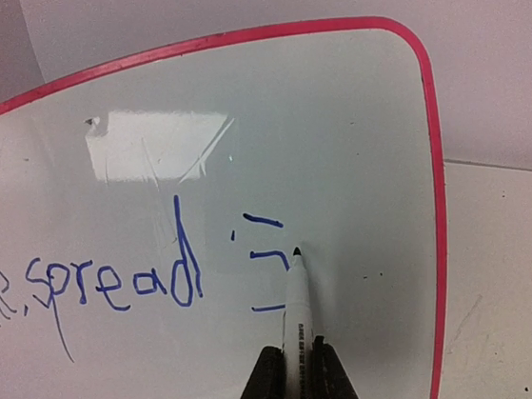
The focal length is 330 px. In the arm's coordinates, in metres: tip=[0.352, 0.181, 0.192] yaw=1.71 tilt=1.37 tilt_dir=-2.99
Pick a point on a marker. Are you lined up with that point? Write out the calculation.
Marker: at (295, 299)
Spot straight below the gripper: (303, 359)
Gap right in the image ≈ -0.002 m
Gap up in the image ≈ 0.023 m
Image right, in the arm's axes = (cos(yaw), sin(yaw)) = (cos(1.71), sin(1.71)) = (-0.139, 0.990)
Image up, in the arm's axes = (-sin(yaw), cos(yaw)) = (-0.990, -0.139)
Move = gap right × image right + gap up × image up = -0.002 × (-0.139, 0.990) + 0.023 × (-0.990, -0.139) = (-0.022, -0.005) m
Target = tip + move = (0.352, 0.181) + (-0.022, -0.005) = (0.330, 0.176) m
Length of the move = √((-0.022)² + (-0.005)²) = 0.023 m
Lined up (within 0.02 m)? 0.023 ≥ 0.02, so no
